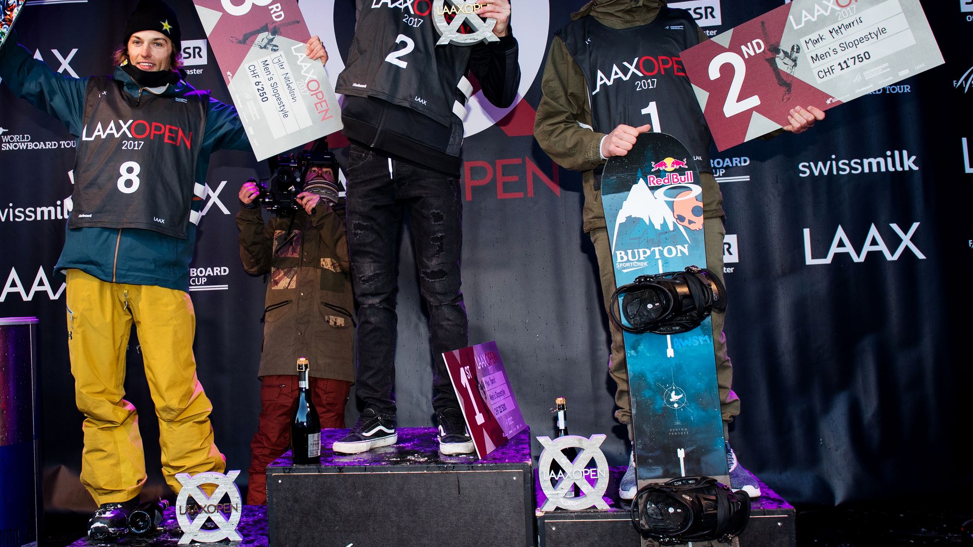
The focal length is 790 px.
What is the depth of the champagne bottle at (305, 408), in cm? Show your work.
Edge pixels: (306, 359), (306, 464)
Physical size ≈ 29.7 cm
Size in the image = 464 - 359 = 105 px
Distance = focal length · physical size / size in the image = 790 · 29.7 / 105 = 223.5 cm
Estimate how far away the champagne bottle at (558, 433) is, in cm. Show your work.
Edge pixels: (561, 396), (559, 474)
Physical size ≈ 23.9 cm
Size in the image = √((561 - 559)² + (474 - 396)²) = 78 px
Distance = focal length · physical size / size in the image = 790 · 23.9 / 78 = 242.1 cm
